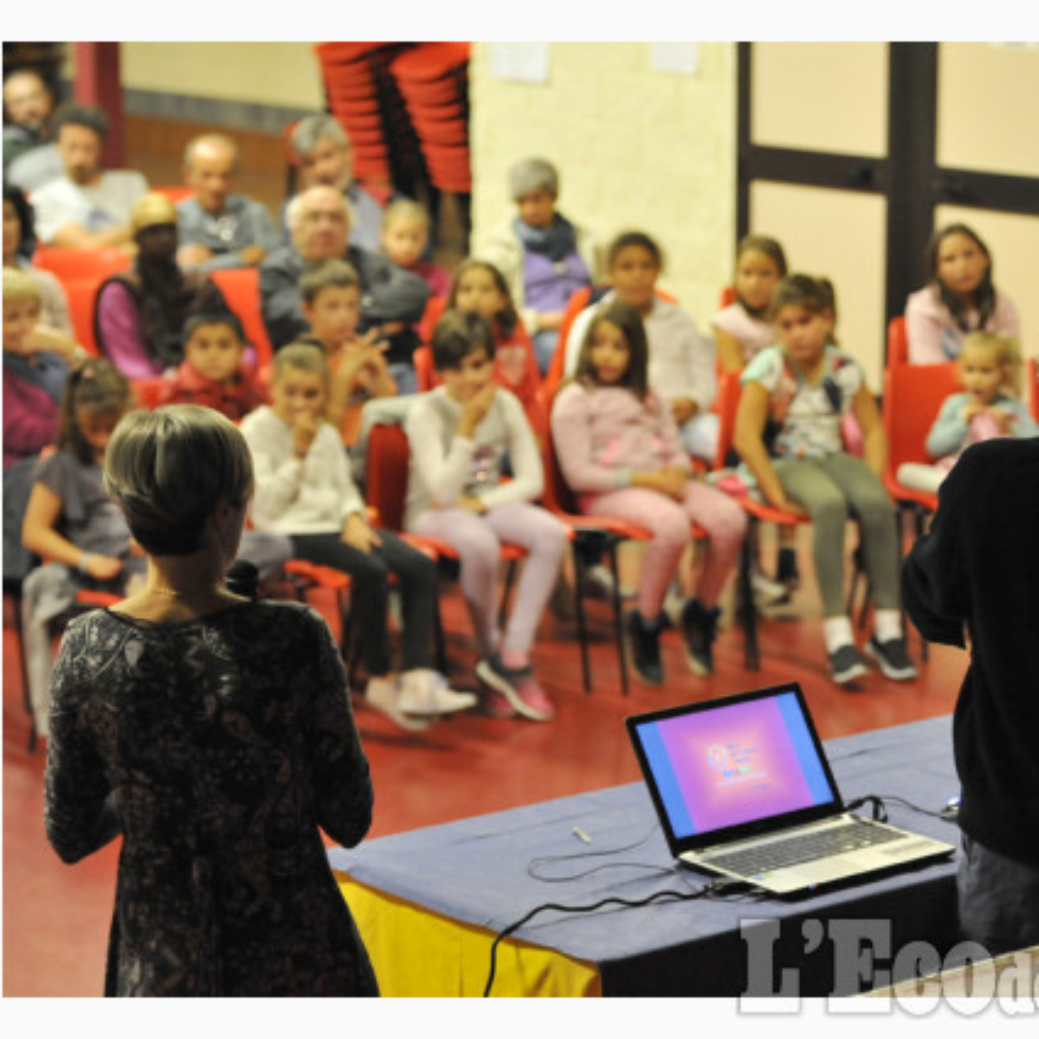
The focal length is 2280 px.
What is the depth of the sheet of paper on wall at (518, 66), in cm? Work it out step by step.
Opposite edges: (487, 63), (549, 63)
Actual size ≈ 27.8 cm
Size in pixels = 549 - 487 = 62 px
Depth = focal length * actual size / size in pixels = 2280 * 27.8 / 62 = 1022.3 cm
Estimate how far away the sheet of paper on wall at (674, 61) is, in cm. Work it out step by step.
Opposite edges: (649, 58), (700, 58)
Actual size ≈ 21.8 cm
Size in pixels = 700 - 649 = 51 px
Depth = focal length * actual size / size in pixels = 2280 * 21.8 / 51 = 974.6 cm
